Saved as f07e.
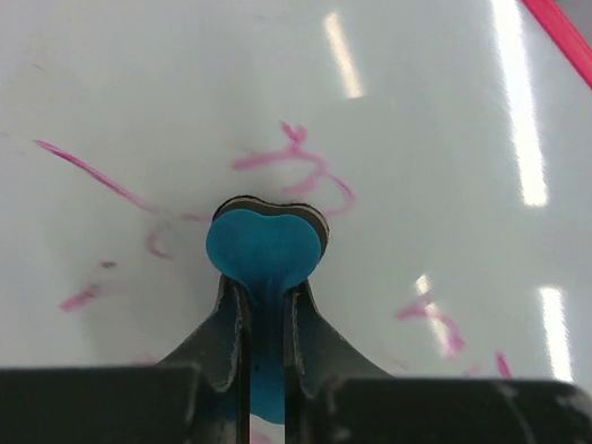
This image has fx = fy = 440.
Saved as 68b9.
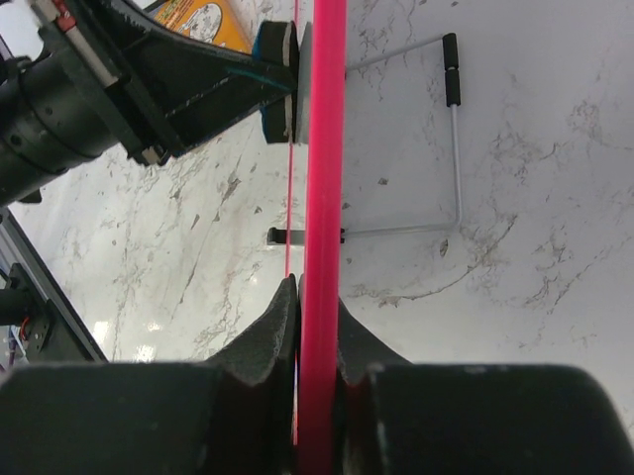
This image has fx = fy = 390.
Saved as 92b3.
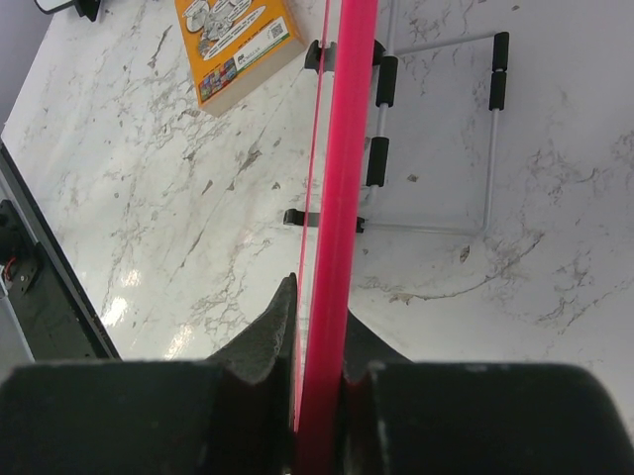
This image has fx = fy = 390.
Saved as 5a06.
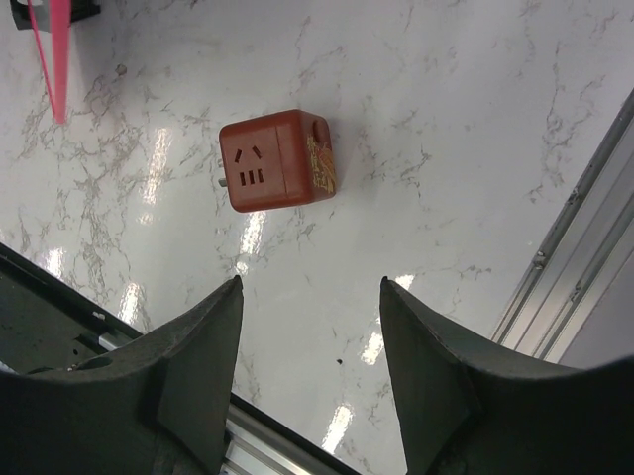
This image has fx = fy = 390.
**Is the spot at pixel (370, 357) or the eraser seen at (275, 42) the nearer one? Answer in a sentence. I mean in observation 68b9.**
The spot at pixel (370, 357) sits closer.

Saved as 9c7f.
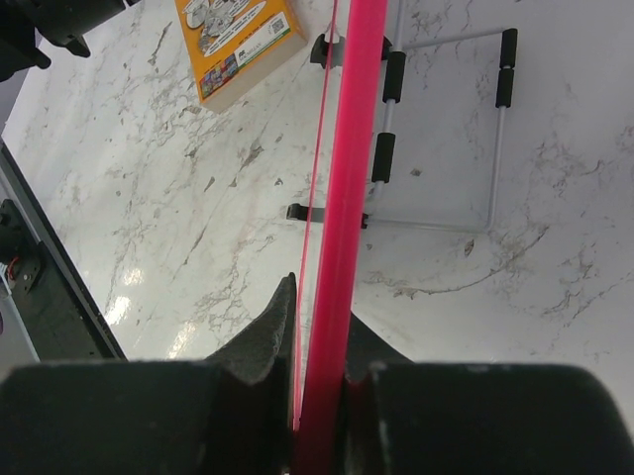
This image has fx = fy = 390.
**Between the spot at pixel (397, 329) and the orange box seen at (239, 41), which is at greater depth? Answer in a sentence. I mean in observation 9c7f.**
It's the orange box seen at (239, 41).

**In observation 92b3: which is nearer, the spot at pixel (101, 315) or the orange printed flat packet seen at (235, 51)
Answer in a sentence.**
It looks like the orange printed flat packet seen at (235, 51) is nearer.

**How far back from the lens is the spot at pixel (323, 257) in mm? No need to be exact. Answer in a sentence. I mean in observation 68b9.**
The spot at pixel (323, 257) sits about 77mm away.

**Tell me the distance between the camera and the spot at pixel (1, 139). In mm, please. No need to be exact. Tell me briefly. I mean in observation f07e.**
Roughly 163mm from the viewpoint.

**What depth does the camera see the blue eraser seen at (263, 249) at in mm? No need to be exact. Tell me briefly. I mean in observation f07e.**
Maybe 121mm.

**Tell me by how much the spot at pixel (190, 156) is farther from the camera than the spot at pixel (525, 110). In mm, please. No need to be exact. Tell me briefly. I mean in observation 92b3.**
Approximately 181mm.

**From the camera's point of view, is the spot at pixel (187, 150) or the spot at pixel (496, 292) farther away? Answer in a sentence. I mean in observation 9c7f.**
The spot at pixel (187, 150) is deeper.

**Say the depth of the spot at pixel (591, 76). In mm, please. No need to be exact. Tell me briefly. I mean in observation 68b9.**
Around 248mm.

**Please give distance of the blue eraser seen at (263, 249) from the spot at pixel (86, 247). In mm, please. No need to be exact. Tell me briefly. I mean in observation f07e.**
Approximately 88mm.

